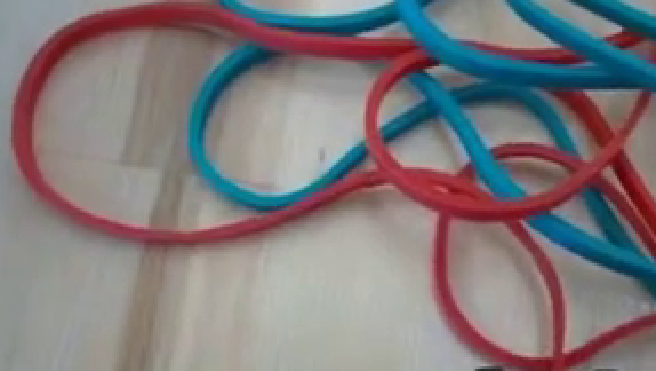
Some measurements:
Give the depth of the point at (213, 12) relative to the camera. 4.9 inches
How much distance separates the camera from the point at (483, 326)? 4.2 inches
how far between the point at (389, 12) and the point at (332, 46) 0.4 inches
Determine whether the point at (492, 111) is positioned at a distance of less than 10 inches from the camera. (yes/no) Yes
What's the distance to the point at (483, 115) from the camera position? 4.7 inches
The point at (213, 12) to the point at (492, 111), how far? 1.8 inches
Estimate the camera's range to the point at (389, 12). 4.9 inches
